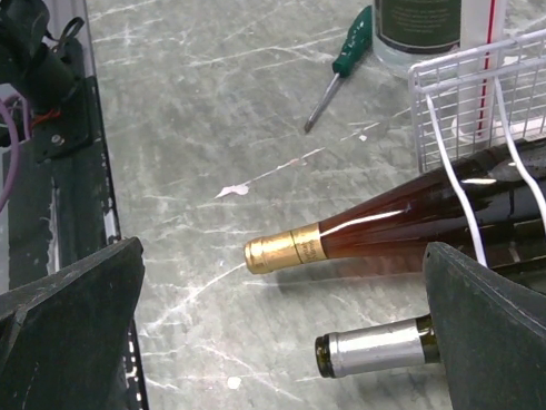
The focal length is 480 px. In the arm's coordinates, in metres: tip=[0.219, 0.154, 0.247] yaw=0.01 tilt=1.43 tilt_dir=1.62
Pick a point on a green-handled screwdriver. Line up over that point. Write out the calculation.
Green-handled screwdriver: pixel (357, 44)
Where the gripper would land: (363, 375)
Error right in the image ≈ 0.012 m
Error up in the image ≈ 0.331 m
Image right, in the arm's axes = (cos(yaw), sin(yaw)) = (cos(0.01), sin(0.01)) = (1.000, 0.010)
Image up, in the arm's axes = (-sin(yaw), cos(yaw)) = (-0.010, 1.000)
Move = error right × image right + error up × image up = 0.012 × (1.000, 0.010) + 0.331 × (-0.010, 1.000) = (0.009, 0.331) m
Target = tip + move = (0.219, 0.154) + (0.009, 0.331) = (0.228, 0.485) m
Distance to move = √(0.009² + 0.331²) = 0.331 m
Already lined up (within 0.02 m)? 0.331 ≥ 0.02, so no
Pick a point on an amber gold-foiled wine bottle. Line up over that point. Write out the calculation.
Amber gold-foiled wine bottle: pixel (413, 216)
Where the gripper would land: (363, 375)
Error right in the image ≈ 0.044 m
Error up in the image ≈ 0.104 m
Image right, in the arm's axes = (cos(yaw), sin(yaw)) = (cos(0.01), sin(0.01)) = (1.000, 0.010)
Image up, in the arm's axes = (-sin(yaw), cos(yaw)) = (-0.010, 1.000)
Move = error right × image right + error up × image up = 0.044 × (1.000, 0.010) + 0.104 × (-0.010, 1.000) = (0.043, 0.104) m
Target = tip + move = (0.219, 0.154) + (0.043, 0.104) = (0.262, 0.258) m
Distance to move = √(0.043² + 0.104²) = 0.113 m
Already lined up (within 0.02 m)? 0.113 ≥ 0.02, so no
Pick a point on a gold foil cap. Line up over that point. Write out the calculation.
Gold foil cap: pixel (278, 251)
Where the gripper would land: (363, 375)
Error right in the image ≈ -0.059 m
Error up in the image ≈ 0.094 m
Image right, in the arm's axes = (cos(yaw), sin(yaw)) = (cos(0.01), sin(0.01)) = (1.000, 0.010)
Image up, in the arm's axes = (-sin(yaw), cos(yaw)) = (-0.010, 1.000)
Move = error right × image right + error up × image up = -0.059 × (1.000, 0.010) + 0.094 × (-0.010, 1.000) = (-0.060, 0.093) m
Target = tip + move = (0.219, 0.154) + (-0.060, 0.093) = (0.159, 0.247) m
Distance to move = √((-0.060)² + 0.093²) = 0.111 m
Already lined up (within 0.02 m)? 0.111 ≥ 0.02, so no
